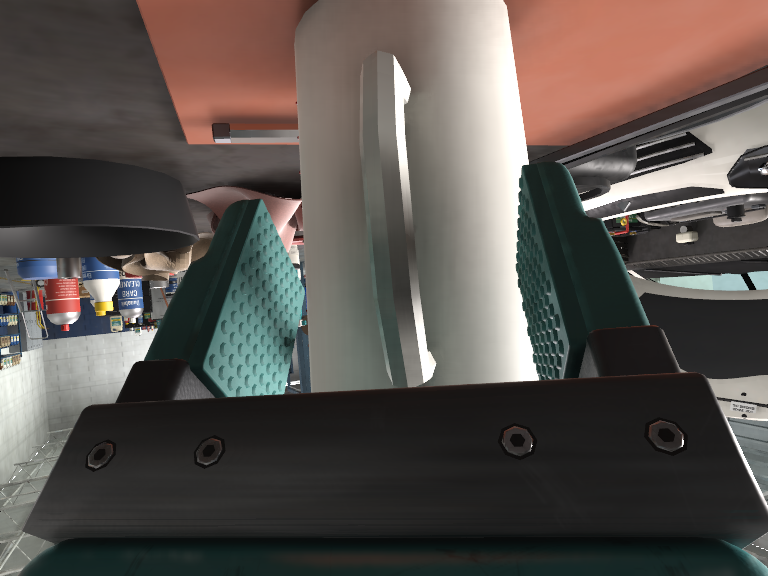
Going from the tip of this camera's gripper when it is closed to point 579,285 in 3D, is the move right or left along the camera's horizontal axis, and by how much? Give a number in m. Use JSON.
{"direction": "right", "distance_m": 0.031}

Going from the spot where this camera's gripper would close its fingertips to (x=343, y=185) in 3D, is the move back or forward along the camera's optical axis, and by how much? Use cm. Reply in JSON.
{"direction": "forward", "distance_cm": 4.2}

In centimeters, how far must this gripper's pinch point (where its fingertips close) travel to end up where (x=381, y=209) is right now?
1.7

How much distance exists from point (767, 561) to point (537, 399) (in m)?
9.35

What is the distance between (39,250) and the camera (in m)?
0.47

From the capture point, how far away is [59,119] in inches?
10.70

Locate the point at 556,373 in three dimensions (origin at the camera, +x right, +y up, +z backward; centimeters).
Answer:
(3.3, -1.6, -8.8)

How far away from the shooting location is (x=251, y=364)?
106 millimetres

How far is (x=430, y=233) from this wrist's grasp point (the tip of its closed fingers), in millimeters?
35

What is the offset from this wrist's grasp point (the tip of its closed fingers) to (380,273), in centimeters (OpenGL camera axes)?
(-0.5, -1.1, 1.4)

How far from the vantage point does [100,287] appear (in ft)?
3.18

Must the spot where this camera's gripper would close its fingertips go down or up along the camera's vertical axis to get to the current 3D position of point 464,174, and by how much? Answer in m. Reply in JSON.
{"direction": "up", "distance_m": 0.026}

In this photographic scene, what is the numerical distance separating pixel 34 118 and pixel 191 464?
11.49 inches

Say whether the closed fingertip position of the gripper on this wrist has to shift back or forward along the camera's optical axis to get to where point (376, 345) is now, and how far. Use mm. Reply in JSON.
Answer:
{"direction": "forward", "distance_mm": 34}

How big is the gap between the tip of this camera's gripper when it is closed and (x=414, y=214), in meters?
0.04

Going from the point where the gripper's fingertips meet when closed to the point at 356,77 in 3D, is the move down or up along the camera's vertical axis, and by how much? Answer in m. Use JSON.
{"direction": "up", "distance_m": 0.062}

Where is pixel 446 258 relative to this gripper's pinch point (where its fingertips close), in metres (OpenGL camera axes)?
(0.018, -0.004, -0.031)

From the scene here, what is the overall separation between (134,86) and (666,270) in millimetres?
3202

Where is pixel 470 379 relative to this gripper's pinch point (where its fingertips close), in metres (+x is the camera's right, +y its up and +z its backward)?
(0.026, -0.046, -0.030)

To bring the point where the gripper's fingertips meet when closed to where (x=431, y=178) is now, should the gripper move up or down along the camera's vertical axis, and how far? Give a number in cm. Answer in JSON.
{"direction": "up", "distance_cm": 2.4}
